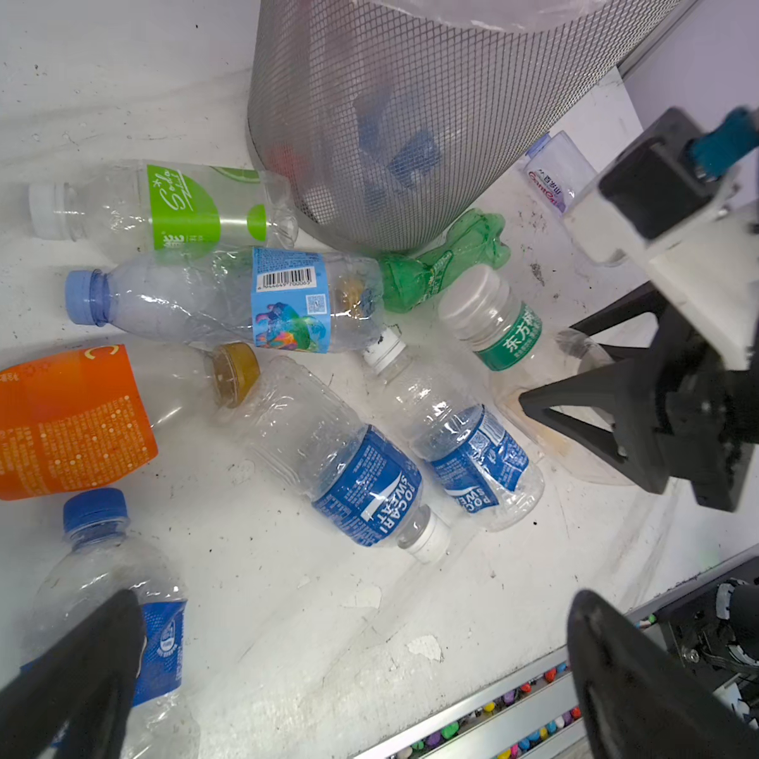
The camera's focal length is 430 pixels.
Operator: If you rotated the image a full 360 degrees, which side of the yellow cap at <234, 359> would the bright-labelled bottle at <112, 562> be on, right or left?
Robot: Left
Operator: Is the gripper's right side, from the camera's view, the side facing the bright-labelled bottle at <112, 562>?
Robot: No
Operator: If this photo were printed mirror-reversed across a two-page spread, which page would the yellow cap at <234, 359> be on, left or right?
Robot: Right
